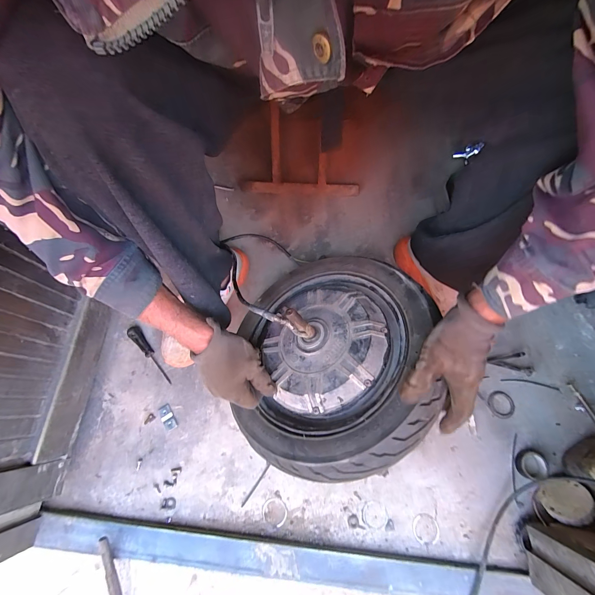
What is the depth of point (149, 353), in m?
0.60
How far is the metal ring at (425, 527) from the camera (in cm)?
48.6
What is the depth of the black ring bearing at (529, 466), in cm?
50.6
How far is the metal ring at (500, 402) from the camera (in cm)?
55.2
